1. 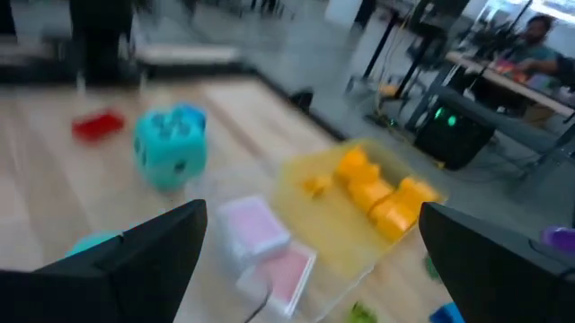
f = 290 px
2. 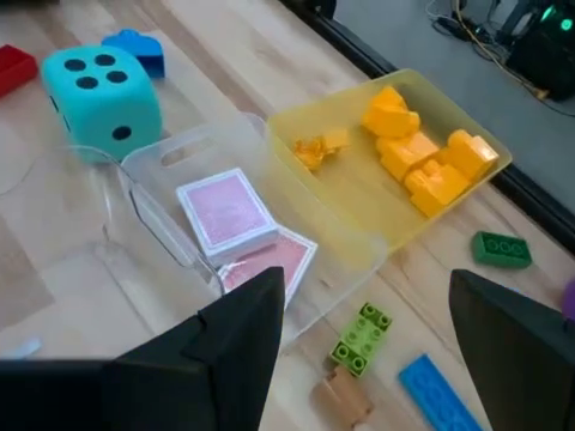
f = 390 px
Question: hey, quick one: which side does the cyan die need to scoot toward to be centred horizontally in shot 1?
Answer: right

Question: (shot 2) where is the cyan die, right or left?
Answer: left

